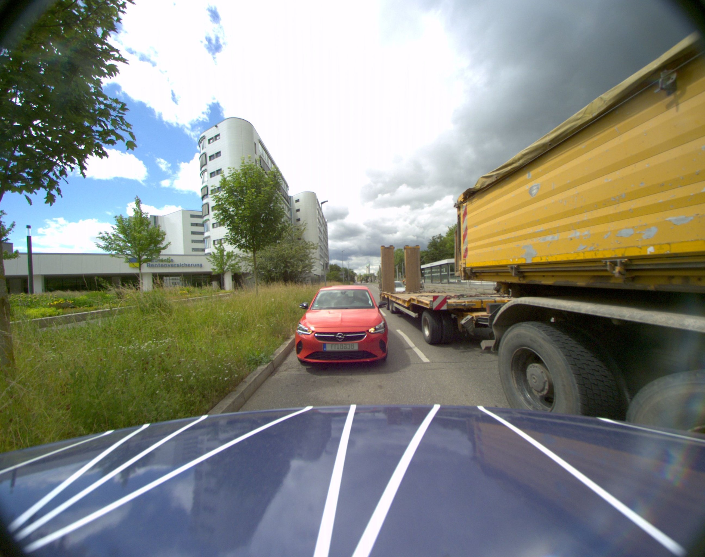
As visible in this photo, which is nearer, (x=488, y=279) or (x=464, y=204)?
(x=488, y=279)

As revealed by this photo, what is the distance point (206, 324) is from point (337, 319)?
3.49 meters

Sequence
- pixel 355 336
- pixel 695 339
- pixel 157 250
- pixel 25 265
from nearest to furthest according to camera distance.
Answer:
pixel 695 339
pixel 355 336
pixel 157 250
pixel 25 265

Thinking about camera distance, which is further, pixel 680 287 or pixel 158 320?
pixel 158 320

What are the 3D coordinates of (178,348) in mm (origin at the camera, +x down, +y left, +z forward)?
(1245, 3252, 4588)

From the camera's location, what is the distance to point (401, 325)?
9.03m

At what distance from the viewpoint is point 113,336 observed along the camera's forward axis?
515 cm

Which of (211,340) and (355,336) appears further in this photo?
(211,340)

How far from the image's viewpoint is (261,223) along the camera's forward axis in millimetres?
11065

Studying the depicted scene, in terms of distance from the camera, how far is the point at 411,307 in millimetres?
6835

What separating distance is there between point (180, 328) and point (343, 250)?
167ft

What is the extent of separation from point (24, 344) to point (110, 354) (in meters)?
2.25

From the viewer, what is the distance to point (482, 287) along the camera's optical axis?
3131 millimetres

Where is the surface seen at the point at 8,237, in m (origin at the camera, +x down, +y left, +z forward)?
(-2.32, 18.38, 13.18)

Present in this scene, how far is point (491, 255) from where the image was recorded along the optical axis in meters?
2.76

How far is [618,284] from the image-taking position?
1464 millimetres

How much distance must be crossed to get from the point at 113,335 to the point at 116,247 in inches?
531

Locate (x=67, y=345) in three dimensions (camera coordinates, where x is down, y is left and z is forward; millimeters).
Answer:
(1335, 5947, 5142)

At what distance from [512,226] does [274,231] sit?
11.1 metres

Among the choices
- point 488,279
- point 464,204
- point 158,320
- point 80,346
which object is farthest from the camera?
point 158,320

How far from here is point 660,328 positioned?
1.61 metres

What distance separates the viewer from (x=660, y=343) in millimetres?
1414

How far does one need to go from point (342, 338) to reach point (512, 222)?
111 inches
